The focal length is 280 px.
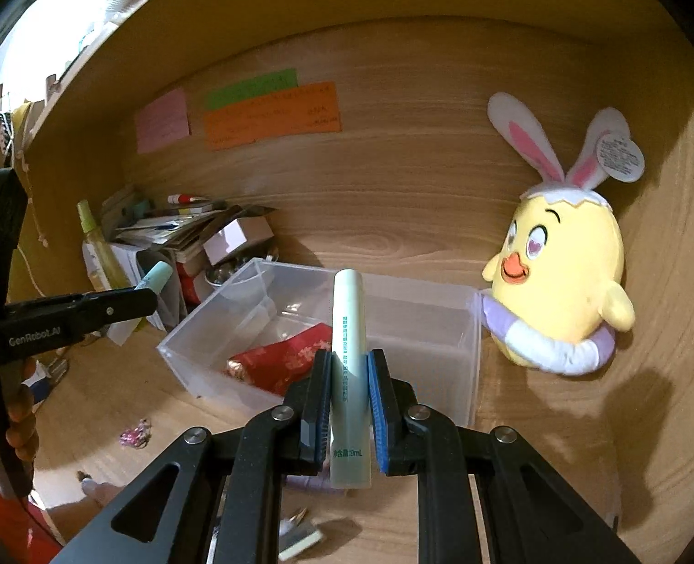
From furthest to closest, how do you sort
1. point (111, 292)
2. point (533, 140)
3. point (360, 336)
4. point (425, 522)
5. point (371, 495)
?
point (533, 140) → point (371, 495) → point (111, 292) → point (360, 336) → point (425, 522)

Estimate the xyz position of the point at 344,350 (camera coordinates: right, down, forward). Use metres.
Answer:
(-0.001, 0.028, 0.115)

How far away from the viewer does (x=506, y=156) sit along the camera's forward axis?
261 mm

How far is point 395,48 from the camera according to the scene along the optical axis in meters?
0.23

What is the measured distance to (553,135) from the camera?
0.734ft

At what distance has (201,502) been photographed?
4.3cm

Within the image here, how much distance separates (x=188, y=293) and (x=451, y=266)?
0.37 meters

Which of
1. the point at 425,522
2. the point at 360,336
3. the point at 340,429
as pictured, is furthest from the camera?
the point at 360,336

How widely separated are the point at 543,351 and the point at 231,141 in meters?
0.44

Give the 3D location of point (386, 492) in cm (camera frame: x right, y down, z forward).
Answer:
(3.0, 15.8, 16.8)

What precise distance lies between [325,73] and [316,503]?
42.3 cm

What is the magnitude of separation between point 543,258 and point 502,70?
21.0 centimetres

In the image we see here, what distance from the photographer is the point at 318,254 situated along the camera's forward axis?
40.5 cm

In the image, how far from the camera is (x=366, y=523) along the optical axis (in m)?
0.15

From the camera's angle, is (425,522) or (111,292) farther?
(111,292)

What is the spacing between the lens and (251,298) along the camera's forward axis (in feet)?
1.08

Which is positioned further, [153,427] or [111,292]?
[153,427]

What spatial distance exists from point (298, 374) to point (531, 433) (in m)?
0.23

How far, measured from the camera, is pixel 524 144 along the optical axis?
0.726 feet

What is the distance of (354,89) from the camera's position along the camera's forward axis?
0.27 metres

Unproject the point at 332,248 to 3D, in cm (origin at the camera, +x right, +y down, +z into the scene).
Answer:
(-2.1, -4.7, 39.5)

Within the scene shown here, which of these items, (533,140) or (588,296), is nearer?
(588,296)

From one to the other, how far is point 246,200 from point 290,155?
101mm
